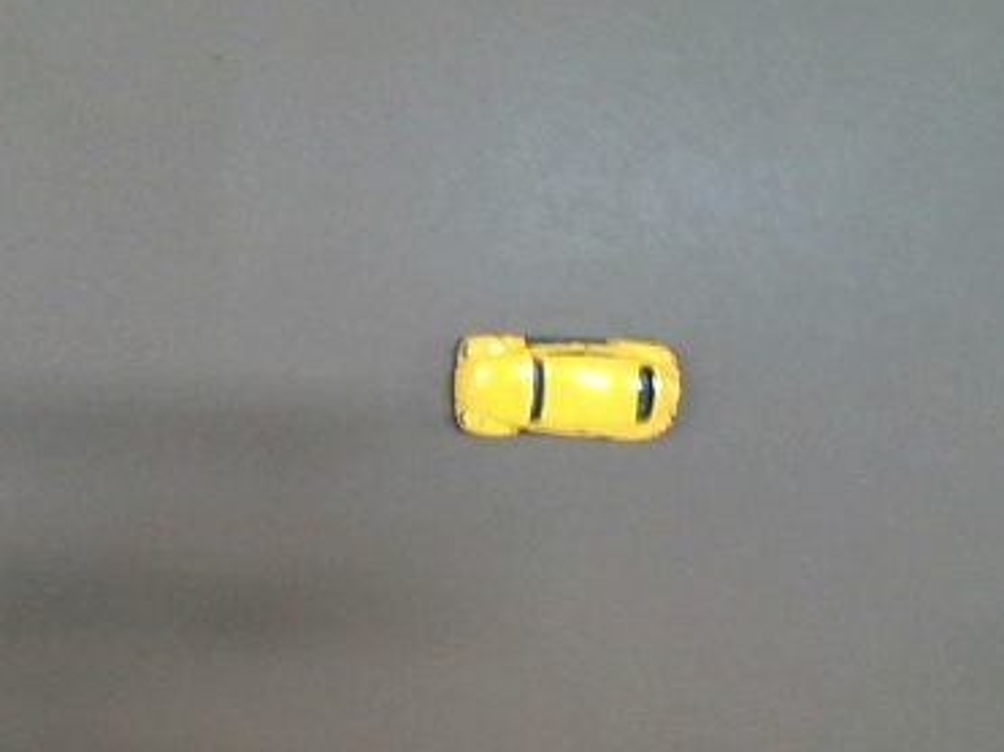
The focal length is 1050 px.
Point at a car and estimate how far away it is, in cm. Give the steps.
Pixel: (566, 385)
Endpoints: (452, 383), (682, 392)
Span in the image = √((682 − 452)² + (392 − 383)²) = 230 px
Real span ≈ 10.5 cm
Depth = focal length × real span / span in the image = 1050 × 10.5 / 230 = 47.9 cm
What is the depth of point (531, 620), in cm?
53.0
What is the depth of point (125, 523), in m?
0.531
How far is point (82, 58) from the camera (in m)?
0.490
